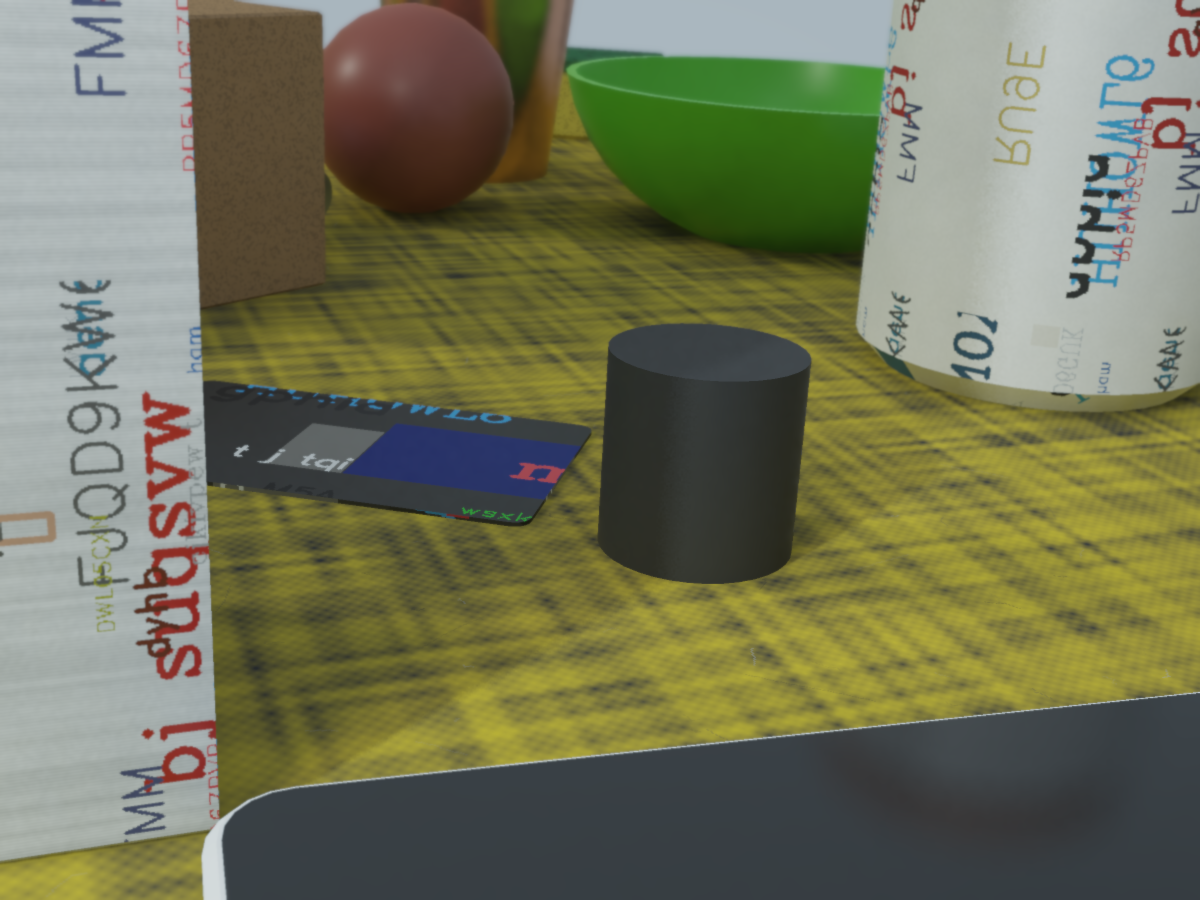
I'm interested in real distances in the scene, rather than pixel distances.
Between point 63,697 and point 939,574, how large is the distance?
0.14 metres

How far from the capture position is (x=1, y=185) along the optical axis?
142 mm

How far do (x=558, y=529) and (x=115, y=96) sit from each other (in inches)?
5.25

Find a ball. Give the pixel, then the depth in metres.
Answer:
(414,108), 0.465 metres

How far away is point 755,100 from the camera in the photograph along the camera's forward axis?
1.845 ft

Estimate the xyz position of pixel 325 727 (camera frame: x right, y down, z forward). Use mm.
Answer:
(-35, 36, 197)

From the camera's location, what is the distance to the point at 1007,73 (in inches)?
12.45

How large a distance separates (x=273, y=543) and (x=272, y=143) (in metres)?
0.17

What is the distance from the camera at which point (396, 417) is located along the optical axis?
1.016 ft

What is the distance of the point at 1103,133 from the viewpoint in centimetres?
31.3

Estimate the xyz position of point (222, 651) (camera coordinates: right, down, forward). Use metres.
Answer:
(-0.053, 0.028, 0.215)

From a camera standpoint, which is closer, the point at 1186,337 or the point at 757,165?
the point at 1186,337

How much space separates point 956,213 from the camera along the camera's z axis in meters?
0.33

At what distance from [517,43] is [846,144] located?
0.16 m

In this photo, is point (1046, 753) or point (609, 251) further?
point (609, 251)

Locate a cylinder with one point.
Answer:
(702, 451)

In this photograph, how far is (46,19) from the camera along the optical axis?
0.456ft

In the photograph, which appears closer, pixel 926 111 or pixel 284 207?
pixel 926 111

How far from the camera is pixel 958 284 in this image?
334 millimetres
